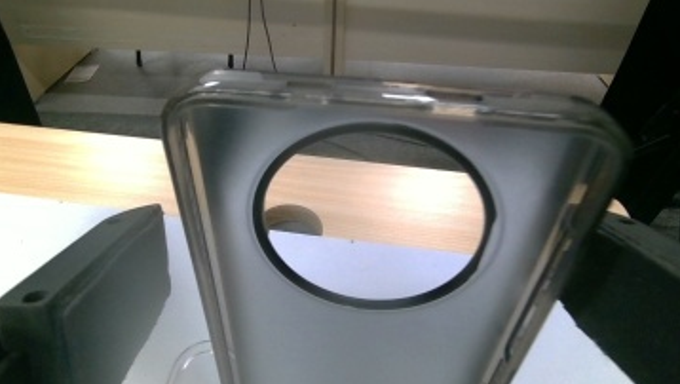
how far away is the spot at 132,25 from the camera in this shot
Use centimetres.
approximately 129.2 cm
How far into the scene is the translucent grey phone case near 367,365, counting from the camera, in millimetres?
approximately 119 mm
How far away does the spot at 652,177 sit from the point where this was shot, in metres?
approximately 1.073 m
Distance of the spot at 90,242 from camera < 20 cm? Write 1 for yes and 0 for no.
1
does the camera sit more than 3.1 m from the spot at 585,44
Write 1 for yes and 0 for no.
0
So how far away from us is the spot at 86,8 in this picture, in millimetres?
approximately 1265 mm
